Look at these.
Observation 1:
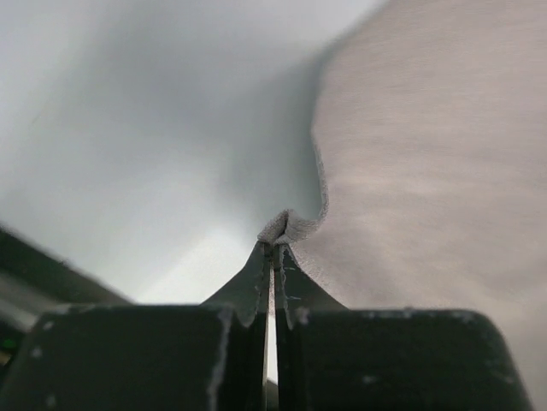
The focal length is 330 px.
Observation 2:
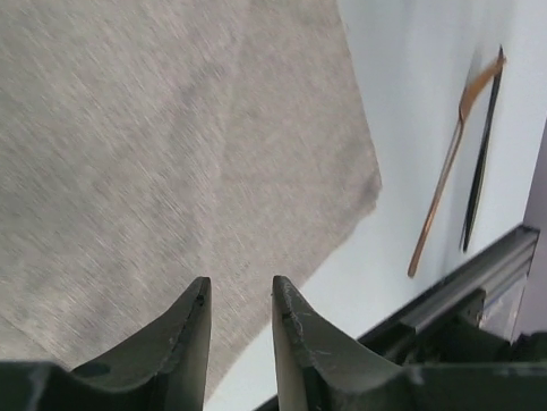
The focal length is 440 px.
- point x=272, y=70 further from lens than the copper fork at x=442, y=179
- no
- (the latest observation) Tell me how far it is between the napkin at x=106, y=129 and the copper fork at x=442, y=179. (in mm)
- Approximately 339 mm.
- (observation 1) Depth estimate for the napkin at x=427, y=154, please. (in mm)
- Estimated at 182 mm.
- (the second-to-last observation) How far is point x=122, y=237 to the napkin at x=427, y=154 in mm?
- It's about 176 mm.
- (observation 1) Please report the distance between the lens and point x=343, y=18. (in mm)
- It's roughly 153 mm from the lens.
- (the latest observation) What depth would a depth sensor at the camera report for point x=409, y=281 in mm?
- 437 mm, roughly.
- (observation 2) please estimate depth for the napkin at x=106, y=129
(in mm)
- The napkin at x=106, y=129 sits about 175 mm away.
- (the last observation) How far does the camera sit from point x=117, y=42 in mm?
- I'd say 171 mm.
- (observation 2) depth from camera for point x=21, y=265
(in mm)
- It's roughly 162 mm from the lens.
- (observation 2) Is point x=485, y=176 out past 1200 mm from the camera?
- no
